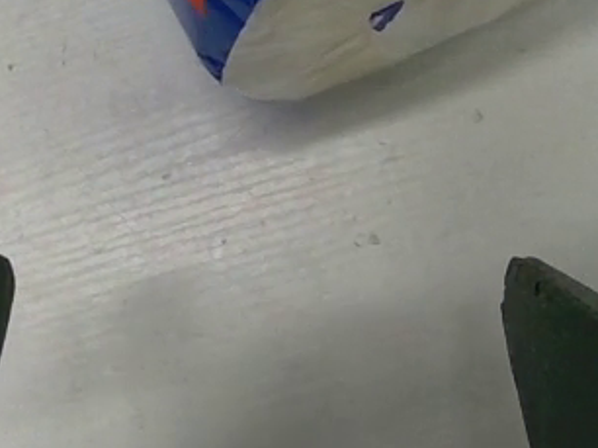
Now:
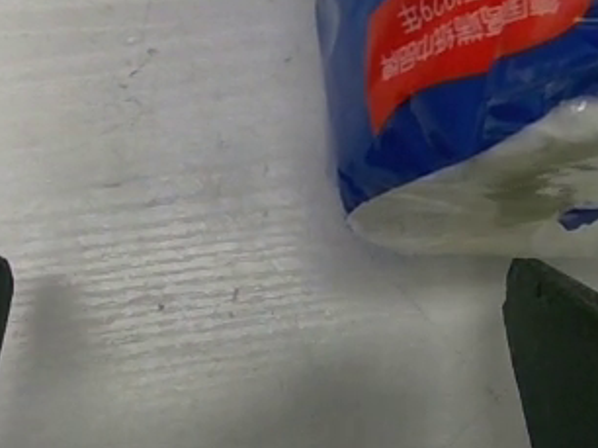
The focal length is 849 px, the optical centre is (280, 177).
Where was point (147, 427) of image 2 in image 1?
[14, 156]
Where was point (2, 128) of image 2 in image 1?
out of view
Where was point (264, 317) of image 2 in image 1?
[90, 61]
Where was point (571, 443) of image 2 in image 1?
on the gripper
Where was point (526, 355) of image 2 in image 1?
on the gripper
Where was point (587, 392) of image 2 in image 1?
on the gripper
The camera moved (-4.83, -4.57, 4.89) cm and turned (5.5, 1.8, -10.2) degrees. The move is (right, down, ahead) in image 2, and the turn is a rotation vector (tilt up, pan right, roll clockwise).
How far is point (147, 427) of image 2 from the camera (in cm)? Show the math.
Match in image 1: (14, 156)
Lens distortion: small
Corrected for the turn = (14, 156) rotated by (-5.5, -1.8, 10.2) degrees = (-15, 188)
Parallax in y = 188 − 427 = -239 px
Pixels from centre = 188 − 177 = 11 px
Depth = (focal length × move down − pixels from centre × move ahead) ÷ parallax = (849 × (-4.57) − 11 × 4.89) ÷ (-239) = (-3879.93 − 53.79) ÷ (-239) = -3933.72 ÷ (-239) = 16.5 cm
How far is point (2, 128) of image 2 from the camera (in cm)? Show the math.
Match in image 1: out of view, so can't triangulate
Estimated depth ≈ 17.7 cm
